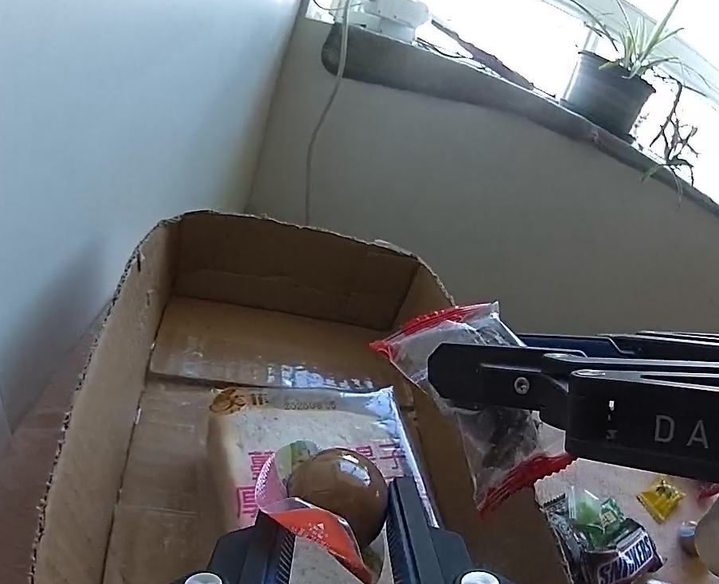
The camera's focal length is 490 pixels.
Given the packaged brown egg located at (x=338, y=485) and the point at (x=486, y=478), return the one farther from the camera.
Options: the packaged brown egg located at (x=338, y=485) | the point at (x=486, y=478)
the point at (x=486, y=478)

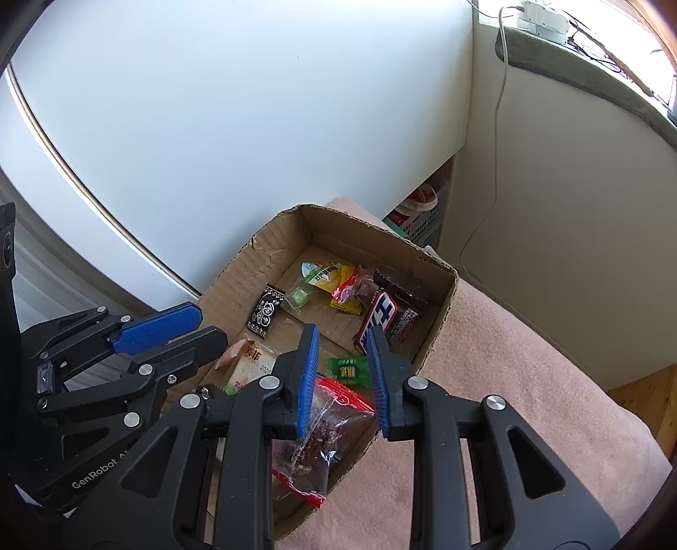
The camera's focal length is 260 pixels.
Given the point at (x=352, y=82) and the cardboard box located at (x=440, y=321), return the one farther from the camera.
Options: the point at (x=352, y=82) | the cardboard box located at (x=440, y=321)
the point at (x=352, y=82)

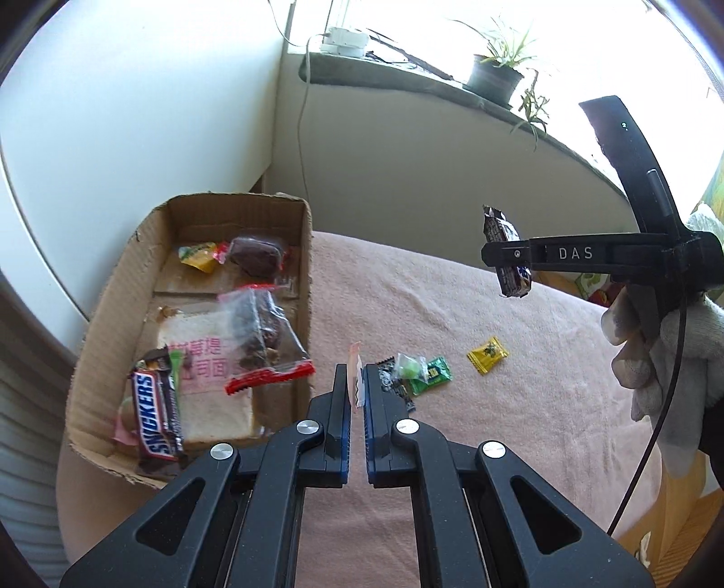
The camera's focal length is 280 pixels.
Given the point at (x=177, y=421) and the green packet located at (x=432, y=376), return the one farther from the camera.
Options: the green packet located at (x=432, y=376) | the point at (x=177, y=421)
the green packet located at (x=432, y=376)

